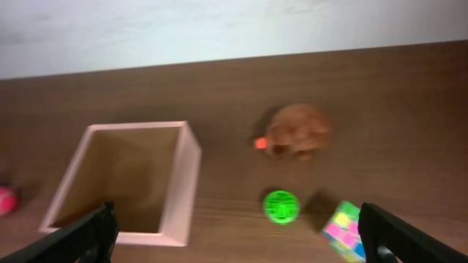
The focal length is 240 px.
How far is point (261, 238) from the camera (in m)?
0.383
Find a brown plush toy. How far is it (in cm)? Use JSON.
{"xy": [297, 130], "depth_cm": 39.7}
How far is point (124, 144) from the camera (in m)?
0.486
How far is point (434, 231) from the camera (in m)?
0.353
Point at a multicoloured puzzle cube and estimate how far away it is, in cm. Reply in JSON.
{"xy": [340, 232], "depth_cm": 32.1}
